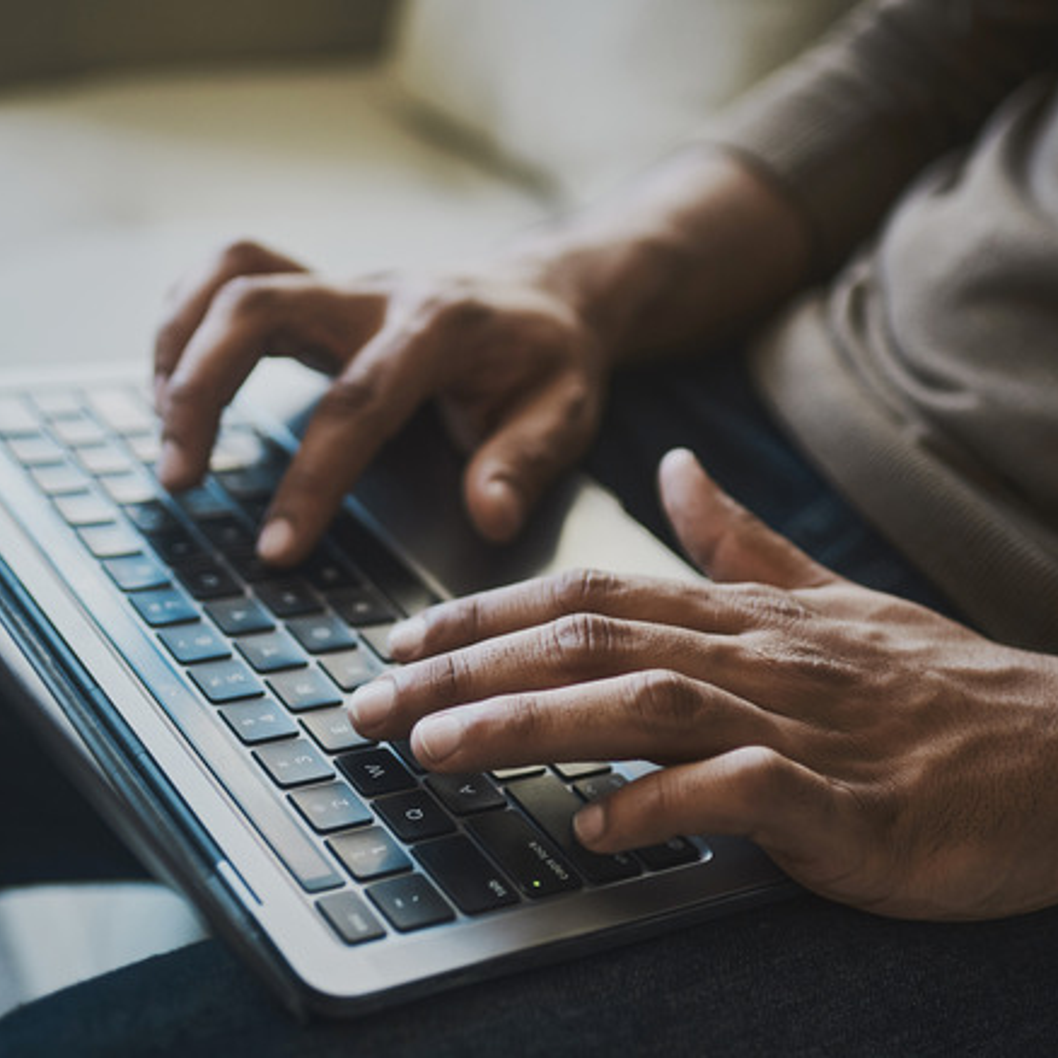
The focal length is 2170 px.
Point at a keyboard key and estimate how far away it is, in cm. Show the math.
Position in the image: (561, 832)
Opposite edges: (522, 781), (619, 880)
Size in pixels = √((619 − 522)² + (880 − 781)²) = 139 px
Actual size ≈ 4.1 cm
Depth = focal length × actual size ÷ size in pixels = 2170 × 4.1 ÷ 139 = 64.0 cm
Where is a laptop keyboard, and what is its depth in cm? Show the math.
Position in the image: (300, 677)
Opposite edges: (25, 394), (525, 902)
Size in pixels = √((525 − 25)² + (902 − 394)²) = 713 px
Actual size ≈ 22.7 cm
Depth = focal length × actual size ÷ size in pixels = 2170 × 22.7 ÷ 713 = 69.1 cm
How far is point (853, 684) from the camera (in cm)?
67.4
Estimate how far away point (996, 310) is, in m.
0.844
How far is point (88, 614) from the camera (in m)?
0.695
